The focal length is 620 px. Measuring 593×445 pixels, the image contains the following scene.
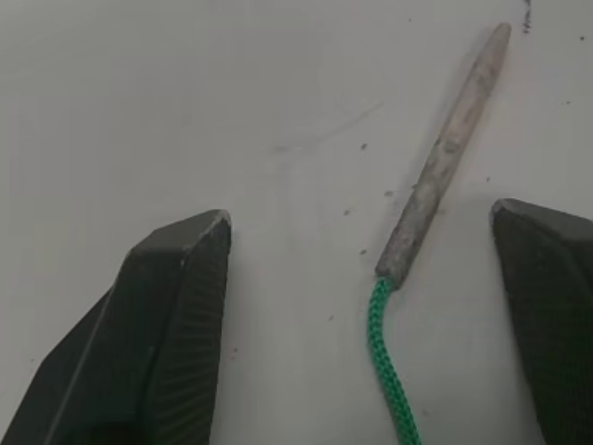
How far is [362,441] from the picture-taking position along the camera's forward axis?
9.0 centimetres

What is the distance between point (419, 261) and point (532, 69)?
43mm

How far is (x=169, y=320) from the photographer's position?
2.64 inches

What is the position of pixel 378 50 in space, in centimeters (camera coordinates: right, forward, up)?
(1.6, 11.8, 3.4)

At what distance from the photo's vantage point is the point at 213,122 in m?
0.118

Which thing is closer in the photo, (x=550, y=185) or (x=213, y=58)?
(x=550, y=185)

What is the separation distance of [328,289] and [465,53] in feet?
0.172

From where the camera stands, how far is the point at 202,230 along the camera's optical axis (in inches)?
3.35

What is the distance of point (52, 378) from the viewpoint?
2.54 inches

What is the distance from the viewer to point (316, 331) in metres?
0.098

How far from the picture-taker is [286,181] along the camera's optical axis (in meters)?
0.109

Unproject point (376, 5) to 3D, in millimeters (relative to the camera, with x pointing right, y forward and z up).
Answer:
(16, 122, 44)

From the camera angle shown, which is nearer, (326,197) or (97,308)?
(97,308)

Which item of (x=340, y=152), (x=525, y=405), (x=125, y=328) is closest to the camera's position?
(x=125, y=328)

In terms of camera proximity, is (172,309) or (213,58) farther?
(213,58)

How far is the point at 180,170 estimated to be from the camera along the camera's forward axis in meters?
0.114

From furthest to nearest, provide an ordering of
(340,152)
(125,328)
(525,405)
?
(340,152), (525,405), (125,328)

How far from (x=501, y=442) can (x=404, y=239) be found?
33 mm

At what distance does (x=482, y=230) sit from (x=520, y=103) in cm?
2.6

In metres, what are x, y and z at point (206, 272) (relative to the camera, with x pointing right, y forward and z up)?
(-0.012, 0.083, -0.006)

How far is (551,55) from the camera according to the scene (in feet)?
0.361

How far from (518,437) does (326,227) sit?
43 millimetres
